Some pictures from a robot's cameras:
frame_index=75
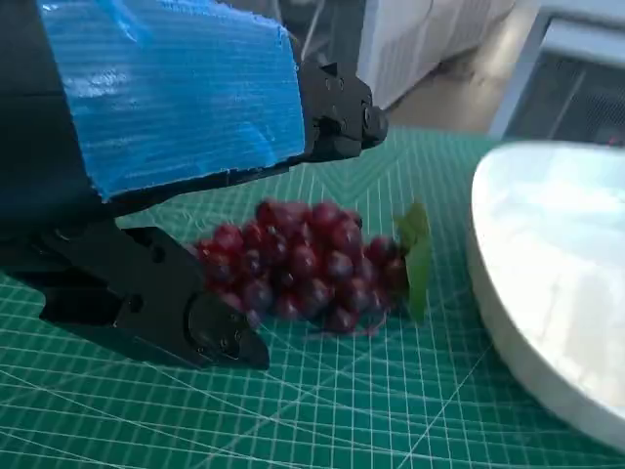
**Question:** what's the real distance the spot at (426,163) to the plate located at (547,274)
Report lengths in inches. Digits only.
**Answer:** 6.0

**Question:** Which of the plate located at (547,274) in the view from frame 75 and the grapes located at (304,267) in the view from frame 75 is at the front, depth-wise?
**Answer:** grapes

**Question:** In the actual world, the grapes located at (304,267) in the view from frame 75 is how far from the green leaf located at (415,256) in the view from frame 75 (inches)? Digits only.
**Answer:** 2.4

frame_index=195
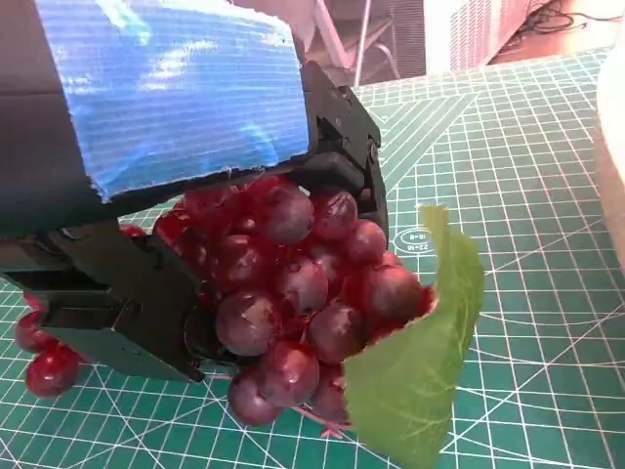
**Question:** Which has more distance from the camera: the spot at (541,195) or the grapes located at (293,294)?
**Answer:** spot at (541,195)

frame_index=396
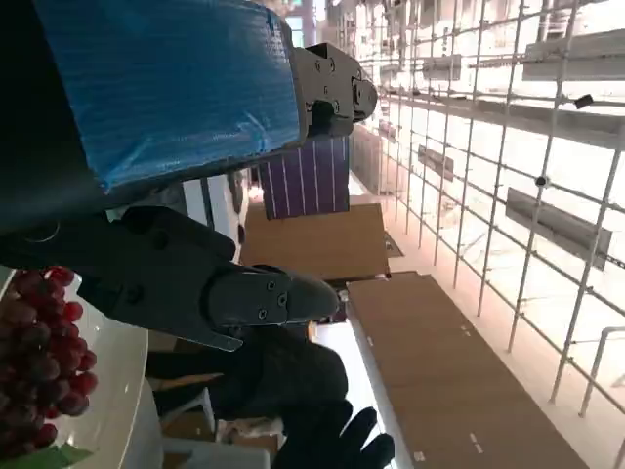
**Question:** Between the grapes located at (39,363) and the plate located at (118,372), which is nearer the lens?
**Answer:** grapes

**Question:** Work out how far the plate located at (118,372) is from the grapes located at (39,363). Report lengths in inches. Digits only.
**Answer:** 5.9

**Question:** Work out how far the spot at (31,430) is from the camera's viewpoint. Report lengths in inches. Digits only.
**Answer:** 10.9

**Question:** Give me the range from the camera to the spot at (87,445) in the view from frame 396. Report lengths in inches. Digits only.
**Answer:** 14.1

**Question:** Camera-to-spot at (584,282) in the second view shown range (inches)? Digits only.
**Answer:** 5.3

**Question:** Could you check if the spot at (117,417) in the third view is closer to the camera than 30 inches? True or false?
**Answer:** True

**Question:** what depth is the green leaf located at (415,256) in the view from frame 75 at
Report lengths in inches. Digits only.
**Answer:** 8.3

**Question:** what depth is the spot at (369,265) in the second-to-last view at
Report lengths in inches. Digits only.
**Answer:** 4.5

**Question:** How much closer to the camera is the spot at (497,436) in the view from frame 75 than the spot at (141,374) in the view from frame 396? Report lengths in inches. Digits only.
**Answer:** 9.3

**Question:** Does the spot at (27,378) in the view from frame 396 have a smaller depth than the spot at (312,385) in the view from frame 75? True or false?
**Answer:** False

